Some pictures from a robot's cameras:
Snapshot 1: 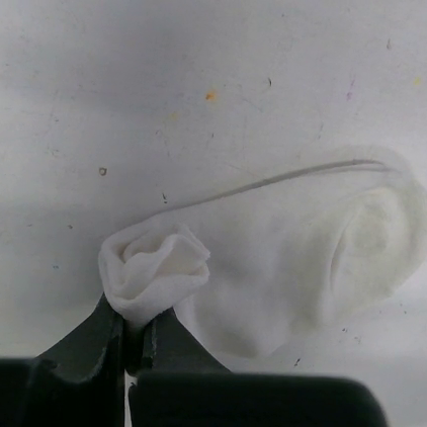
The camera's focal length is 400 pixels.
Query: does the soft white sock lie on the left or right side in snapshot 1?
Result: right
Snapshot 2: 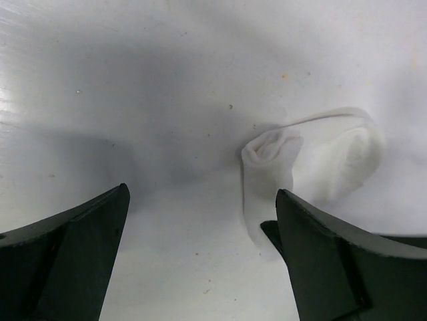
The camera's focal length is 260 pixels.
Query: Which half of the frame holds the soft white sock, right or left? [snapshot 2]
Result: right
